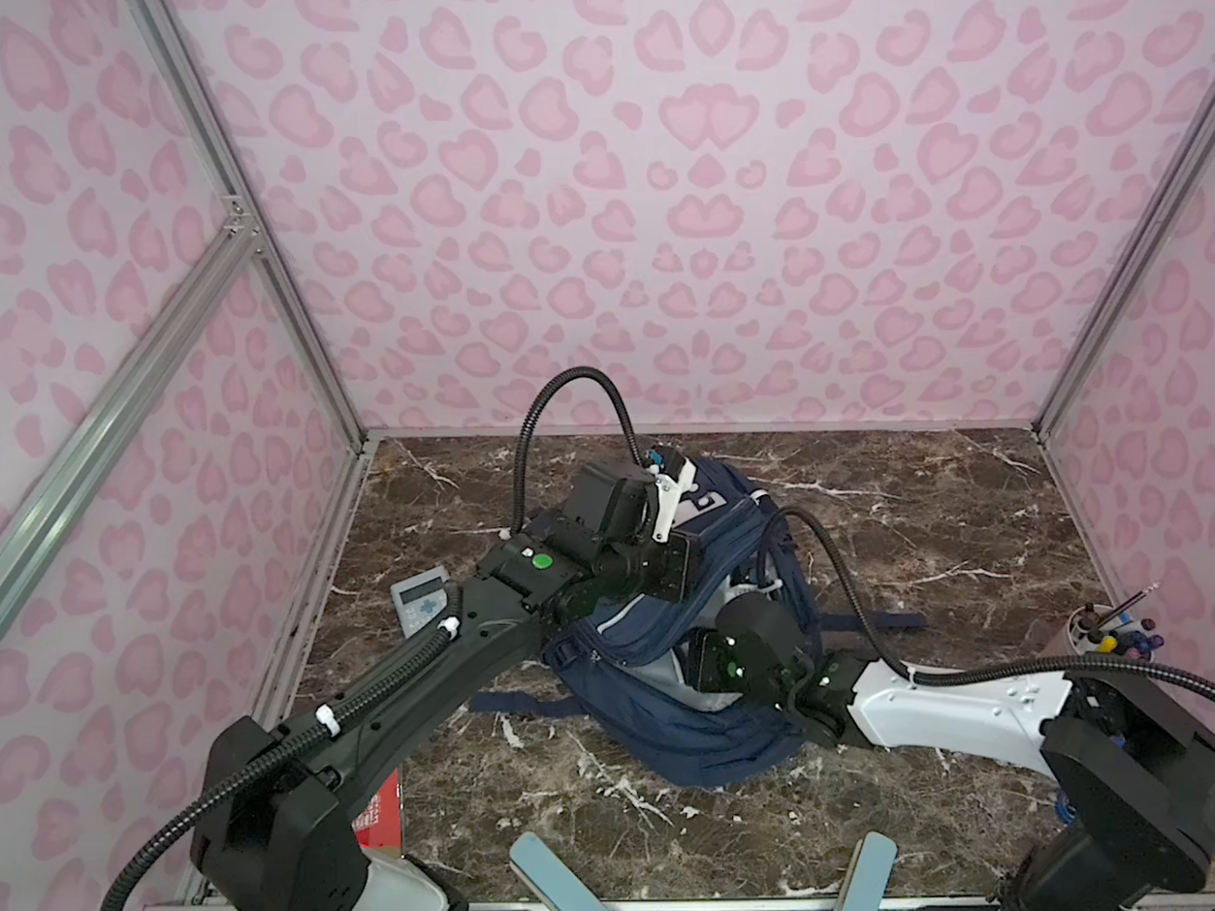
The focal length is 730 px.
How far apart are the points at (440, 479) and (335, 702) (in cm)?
74.5
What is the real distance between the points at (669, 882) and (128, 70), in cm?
104.1
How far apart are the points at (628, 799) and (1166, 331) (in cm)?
93.9
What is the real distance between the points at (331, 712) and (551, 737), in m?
0.496
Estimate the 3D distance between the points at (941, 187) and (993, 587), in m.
0.552
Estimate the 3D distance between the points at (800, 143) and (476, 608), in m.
0.718
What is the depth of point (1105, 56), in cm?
83.6
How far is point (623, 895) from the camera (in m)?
0.786
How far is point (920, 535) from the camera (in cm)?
109.1
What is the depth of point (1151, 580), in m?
1.031
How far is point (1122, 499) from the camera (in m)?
1.090
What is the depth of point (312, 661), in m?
0.971
